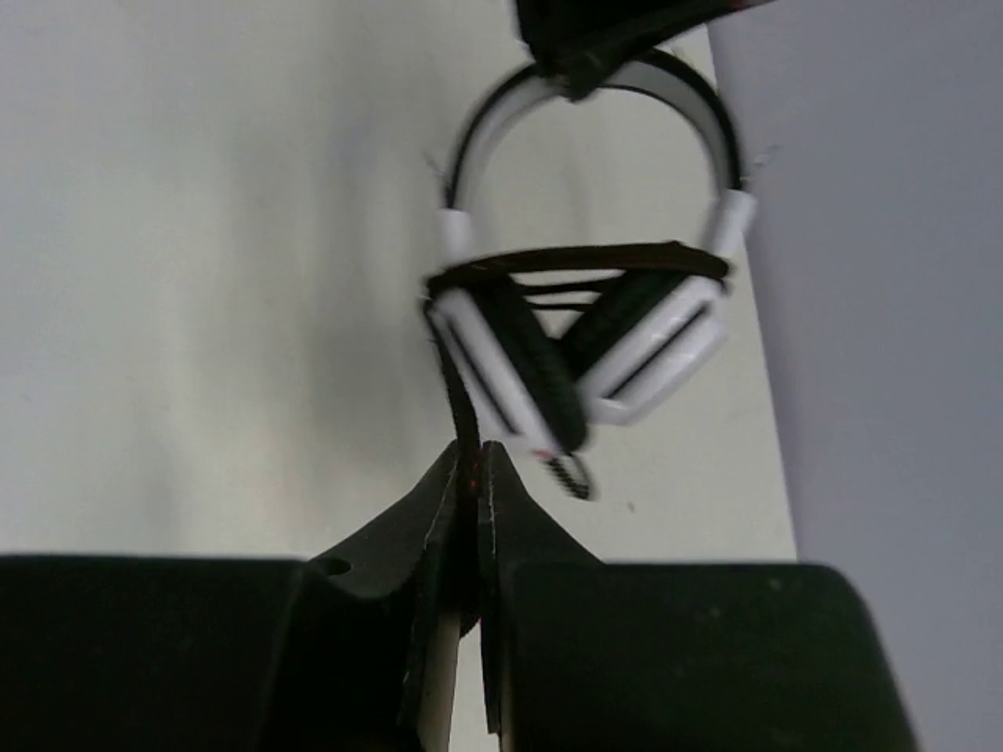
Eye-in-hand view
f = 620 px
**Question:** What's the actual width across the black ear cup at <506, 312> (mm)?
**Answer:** About 17 mm.

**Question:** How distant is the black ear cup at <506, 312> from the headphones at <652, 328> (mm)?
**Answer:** About 59 mm.

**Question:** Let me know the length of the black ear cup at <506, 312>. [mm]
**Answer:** About 73 mm.

